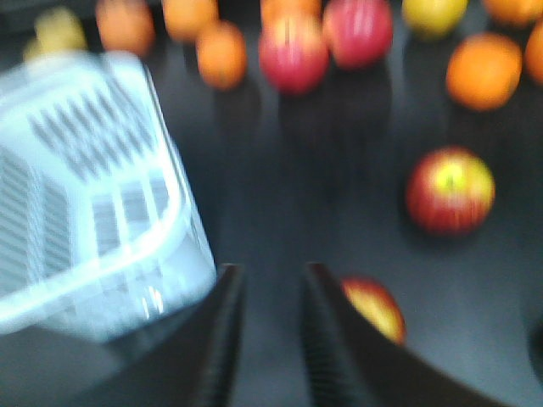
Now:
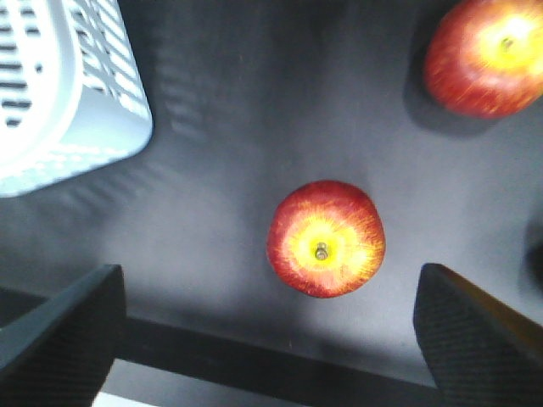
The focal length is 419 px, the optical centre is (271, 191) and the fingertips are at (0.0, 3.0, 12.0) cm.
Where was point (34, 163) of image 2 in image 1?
[153, 267]
